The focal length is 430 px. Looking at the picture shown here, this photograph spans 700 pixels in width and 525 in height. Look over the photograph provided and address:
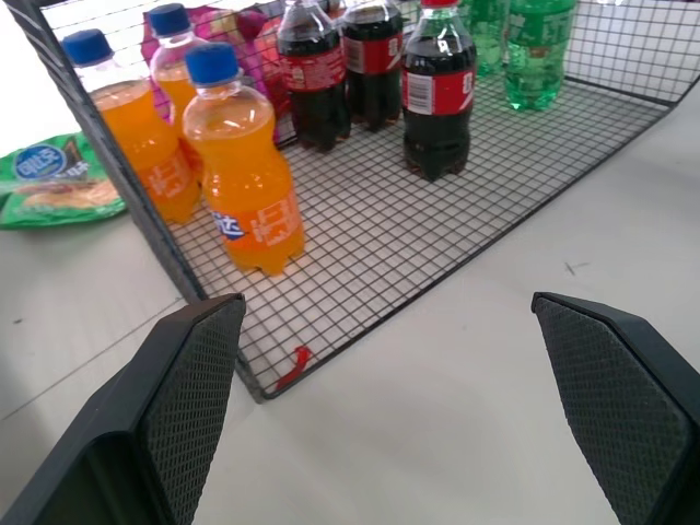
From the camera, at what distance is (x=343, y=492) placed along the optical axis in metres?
0.20

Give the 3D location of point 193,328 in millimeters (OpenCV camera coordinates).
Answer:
(-28, 11, 77)

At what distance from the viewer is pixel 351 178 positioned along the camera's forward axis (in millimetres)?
406

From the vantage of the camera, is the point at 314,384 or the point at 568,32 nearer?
the point at 314,384

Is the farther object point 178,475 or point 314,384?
point 314,384

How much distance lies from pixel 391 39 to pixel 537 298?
37.1cm

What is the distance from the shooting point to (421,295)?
0.951ft

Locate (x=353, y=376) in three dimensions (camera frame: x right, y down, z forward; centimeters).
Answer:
(0.3, 6.5, 25.1)

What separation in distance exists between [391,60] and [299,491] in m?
0.38

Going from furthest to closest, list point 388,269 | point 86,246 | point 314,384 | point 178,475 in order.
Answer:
point 86,246
point 388,269
point 314,384
point 178,475

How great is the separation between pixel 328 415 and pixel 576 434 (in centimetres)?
16.7

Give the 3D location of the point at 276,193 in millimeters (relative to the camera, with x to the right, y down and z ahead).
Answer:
(-49, -49, 292)

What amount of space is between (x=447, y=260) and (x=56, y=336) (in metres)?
0.29

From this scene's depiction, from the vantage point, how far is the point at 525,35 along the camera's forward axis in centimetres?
41.2

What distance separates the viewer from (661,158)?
0.36 m

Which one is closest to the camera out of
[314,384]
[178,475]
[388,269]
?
[178,475]

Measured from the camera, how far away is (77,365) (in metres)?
0.29

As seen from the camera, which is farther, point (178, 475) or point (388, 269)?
point (388, 269)

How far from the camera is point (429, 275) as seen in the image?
0.30 metres

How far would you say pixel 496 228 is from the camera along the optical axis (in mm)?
330

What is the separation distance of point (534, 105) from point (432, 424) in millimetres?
374

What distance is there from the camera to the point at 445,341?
0.855 feet

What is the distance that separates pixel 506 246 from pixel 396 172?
0.453 ft
